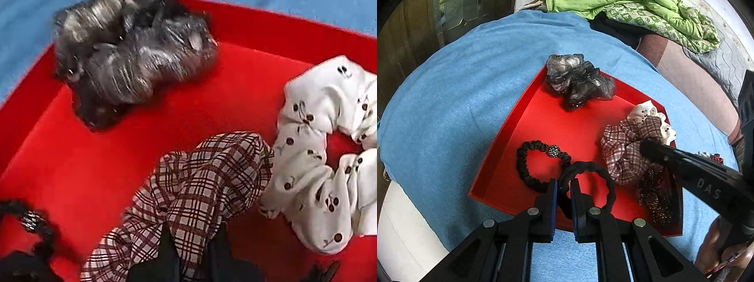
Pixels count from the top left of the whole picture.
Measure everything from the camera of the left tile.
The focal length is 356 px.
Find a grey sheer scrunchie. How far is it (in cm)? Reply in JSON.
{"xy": [131, 46], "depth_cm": 17.2}
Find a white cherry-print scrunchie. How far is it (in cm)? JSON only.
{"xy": [350, 159], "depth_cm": 13.4}
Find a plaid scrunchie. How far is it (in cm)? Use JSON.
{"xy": [195, 192], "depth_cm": 11.4}
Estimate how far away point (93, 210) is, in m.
0.182
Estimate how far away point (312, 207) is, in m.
0.132
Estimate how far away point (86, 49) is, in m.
0.190
